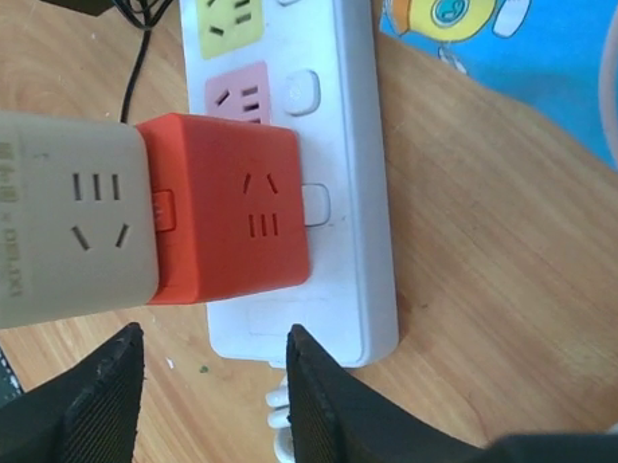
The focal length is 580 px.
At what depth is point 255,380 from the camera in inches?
10.83

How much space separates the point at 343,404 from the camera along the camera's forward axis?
0.09 metres

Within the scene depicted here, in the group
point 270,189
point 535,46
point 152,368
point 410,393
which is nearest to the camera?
point 535,46

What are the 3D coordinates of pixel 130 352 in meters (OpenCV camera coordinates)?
(-0.038, 0.026, 0.118)

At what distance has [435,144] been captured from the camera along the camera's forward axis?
0.22 meters

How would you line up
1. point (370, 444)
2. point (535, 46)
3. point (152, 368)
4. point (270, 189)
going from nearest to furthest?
point (370, 444), point (535, 46), point (270, 189), point (152, 368)

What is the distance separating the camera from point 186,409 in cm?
30.1

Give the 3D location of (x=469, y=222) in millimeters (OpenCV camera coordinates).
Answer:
(57, -3, 218)

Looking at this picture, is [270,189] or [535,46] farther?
[270,189]

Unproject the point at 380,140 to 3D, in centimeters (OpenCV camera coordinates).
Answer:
(2.6, -3.4, 22.5)

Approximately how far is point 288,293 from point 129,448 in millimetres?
116

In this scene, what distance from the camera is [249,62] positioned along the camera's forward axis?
9.09 inches

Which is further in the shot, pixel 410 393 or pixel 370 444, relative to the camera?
pixel 410 393

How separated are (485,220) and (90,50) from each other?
9.69 inches

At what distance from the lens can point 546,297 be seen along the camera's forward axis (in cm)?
20.6

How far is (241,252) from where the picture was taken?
187 mm

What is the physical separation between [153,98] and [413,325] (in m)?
0.18

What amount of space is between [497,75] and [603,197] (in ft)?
0.17

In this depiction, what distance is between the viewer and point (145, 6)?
0.28m

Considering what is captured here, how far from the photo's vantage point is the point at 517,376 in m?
0.21

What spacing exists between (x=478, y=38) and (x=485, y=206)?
0.190ft

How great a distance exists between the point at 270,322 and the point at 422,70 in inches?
4.44
